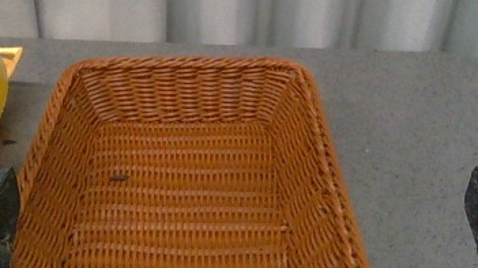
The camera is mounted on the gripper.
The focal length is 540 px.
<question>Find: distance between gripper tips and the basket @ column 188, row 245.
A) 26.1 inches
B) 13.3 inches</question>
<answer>B</answer>
